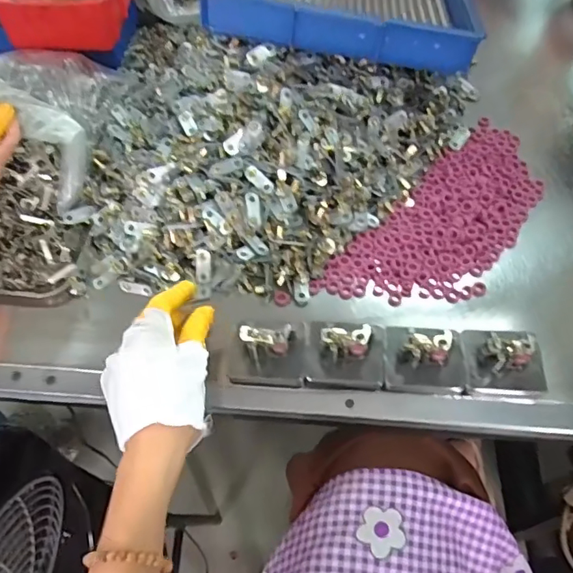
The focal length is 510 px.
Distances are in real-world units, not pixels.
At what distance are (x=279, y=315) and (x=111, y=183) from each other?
22.5 cm

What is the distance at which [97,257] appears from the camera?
504mm

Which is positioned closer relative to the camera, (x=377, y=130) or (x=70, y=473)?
(x=377, y=130)

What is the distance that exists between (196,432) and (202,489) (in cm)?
87.4

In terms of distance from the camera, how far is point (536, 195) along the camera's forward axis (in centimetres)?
53.3

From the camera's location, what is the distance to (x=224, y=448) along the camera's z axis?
3.910 feet

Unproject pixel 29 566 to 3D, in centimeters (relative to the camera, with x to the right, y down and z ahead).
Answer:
(-25.1, 27.4, 49.6)

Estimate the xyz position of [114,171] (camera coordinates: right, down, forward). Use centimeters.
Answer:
(-17.9, -11.9, 52.8)

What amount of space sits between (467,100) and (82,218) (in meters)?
0.467

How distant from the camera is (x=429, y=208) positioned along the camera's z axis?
0.520 m

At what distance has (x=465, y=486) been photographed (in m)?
0.449

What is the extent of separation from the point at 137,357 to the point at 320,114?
0.303 m

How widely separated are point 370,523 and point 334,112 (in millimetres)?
390

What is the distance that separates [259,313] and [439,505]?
230 millimetres

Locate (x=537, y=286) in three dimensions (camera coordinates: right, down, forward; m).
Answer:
(0.236, 0.000, 0.477)

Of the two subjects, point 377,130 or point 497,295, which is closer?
point 497,295

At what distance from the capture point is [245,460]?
3.941 ft

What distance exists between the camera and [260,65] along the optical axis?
534 mm

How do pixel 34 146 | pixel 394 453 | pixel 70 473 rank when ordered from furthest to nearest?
pixel 70 473
pixel 34 146
pixel 394 453

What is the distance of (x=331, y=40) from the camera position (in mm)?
526

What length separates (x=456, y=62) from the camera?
509 mm

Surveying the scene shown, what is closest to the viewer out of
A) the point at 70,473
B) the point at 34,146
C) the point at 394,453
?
the point at 394,453
